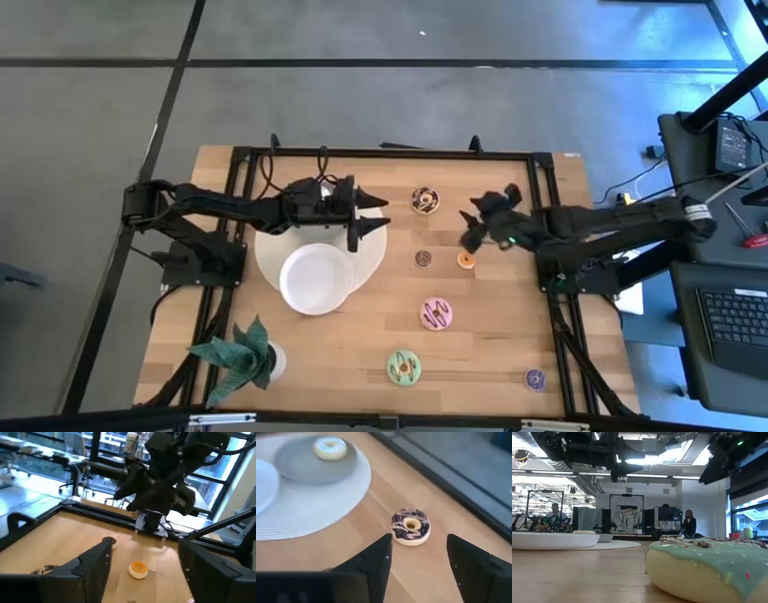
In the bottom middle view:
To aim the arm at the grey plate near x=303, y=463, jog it 0.279 meters to the left and 0.046 meters up.
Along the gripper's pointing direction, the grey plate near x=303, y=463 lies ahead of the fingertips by 0.322 meters.
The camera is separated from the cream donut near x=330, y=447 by 0.405 meters.
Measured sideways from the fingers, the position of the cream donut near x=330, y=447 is 0.213 meters to the left.
